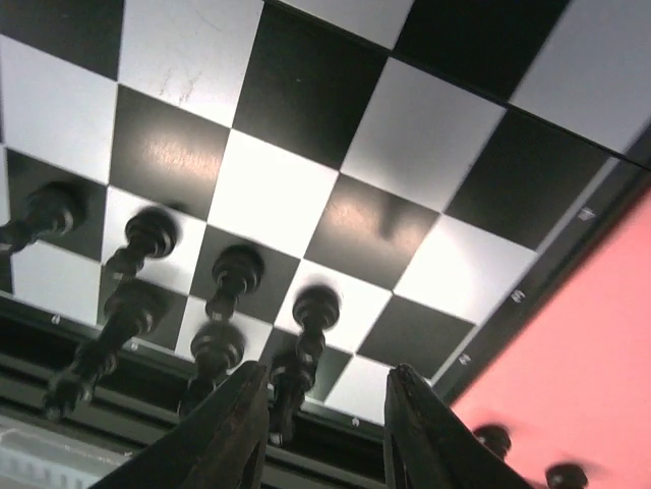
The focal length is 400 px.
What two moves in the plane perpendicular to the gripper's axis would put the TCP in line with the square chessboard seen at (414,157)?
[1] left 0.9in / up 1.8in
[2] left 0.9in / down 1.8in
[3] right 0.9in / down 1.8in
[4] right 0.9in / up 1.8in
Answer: [4]
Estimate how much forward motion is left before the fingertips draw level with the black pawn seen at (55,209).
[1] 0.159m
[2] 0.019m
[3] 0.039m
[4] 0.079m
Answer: [3]
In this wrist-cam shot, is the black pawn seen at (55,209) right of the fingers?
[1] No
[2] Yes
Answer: [1]
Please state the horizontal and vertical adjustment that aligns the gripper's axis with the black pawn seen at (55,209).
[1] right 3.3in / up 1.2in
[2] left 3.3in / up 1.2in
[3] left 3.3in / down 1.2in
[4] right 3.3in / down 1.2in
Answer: [2]
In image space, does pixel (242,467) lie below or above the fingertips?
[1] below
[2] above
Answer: [1]
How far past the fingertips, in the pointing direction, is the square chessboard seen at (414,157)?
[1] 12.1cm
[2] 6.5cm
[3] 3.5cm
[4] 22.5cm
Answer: [3]
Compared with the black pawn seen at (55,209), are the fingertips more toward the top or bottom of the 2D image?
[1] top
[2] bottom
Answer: [2]
